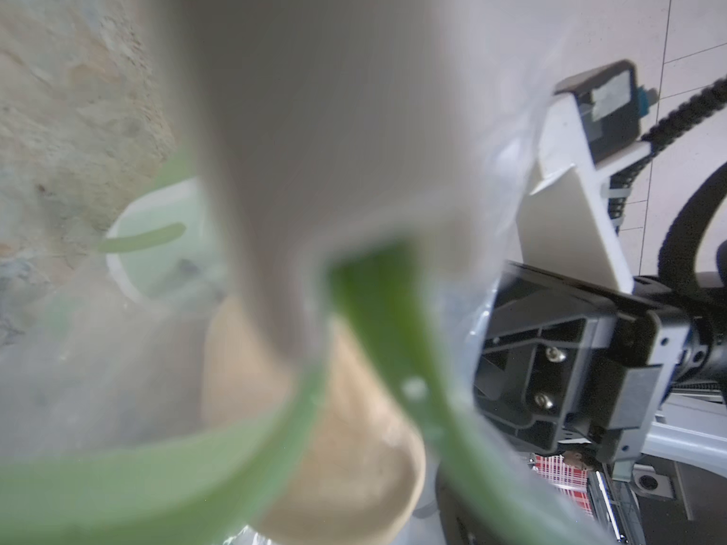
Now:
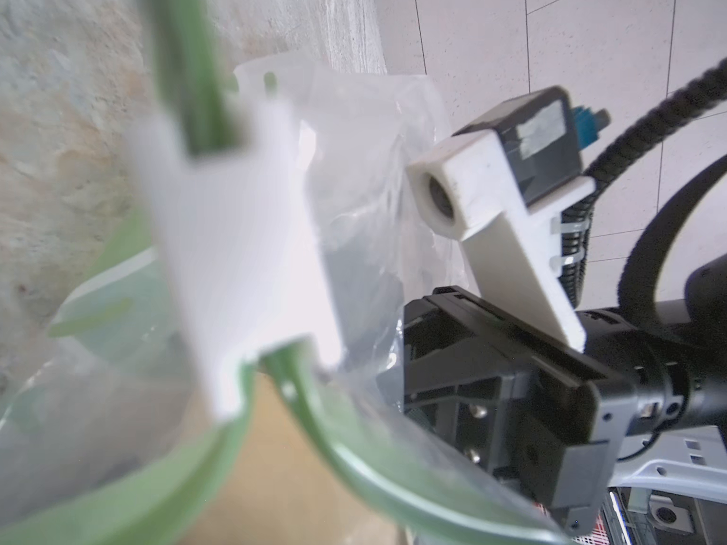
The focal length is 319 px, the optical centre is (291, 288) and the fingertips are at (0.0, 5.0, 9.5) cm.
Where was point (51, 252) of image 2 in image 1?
[66, 159]
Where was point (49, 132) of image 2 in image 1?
[62, 43]
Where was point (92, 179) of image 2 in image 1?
[104, 96]
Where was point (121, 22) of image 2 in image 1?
out of view
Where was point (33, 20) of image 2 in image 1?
out of view
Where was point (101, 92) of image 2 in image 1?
[109, 12]
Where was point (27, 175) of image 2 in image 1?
[43, 81]
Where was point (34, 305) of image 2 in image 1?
[52, 206]
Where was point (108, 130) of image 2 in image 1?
[117, 51]
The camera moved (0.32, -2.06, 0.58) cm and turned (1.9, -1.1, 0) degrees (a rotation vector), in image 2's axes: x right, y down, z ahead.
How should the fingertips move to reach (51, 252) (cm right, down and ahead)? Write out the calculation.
Same point in image 1: (66, 159)
Lens distortion: small
Without the rotation = (66, 159) rotated by (-1.9, 1.1, 0) degrees = (78, 173)
Shift in y = 173 - 252 = -79 px
Pixels from centre = 173 - 288 = -115 px
Depth = (focal length * move down - pixels from centre * move ahead) / shift = (319 * (-2.06) - (-115) * 0.58) / (-79) = (-657.14 - (-66.7)) / (-79) = -590.44 / (-79) = 7.5 cm
Right of the camera = (x - centre x) * depth / focal length = (51 - 291) * 7.5 / 319 = -5.6 cm
Down from the camera = (y - centre y) * depth / focal length = (252 - 288) * 7.5 / 319 = -0.8 cm
From the fingertips = (right, down, depth) - fingertips = (-5.6, -0.8, 7.5) - (0.0, 5.0, 9.5) = (-5.6, -5.8, -2.0) cm
If I closed now, would that point be between the fingertips? no
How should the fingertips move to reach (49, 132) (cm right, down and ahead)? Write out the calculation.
Same point in image 1: (62, 43)
Lens distortion: small, but non-square pixels can throw off triangulation
Depth by eye ≈ 8.2 cm
Right of the camera ≈ -6.2 cm
Down from the camera ≈ -3.8 cm
From the fingertips = (right, down, depth) - fingertips = (-6.2, -3.8, 8.2) - (0.0, 5.0, 9.5) = (-6.2, -8.8, -1.3) cm
If I closed now, would that point be between the fingertips? no
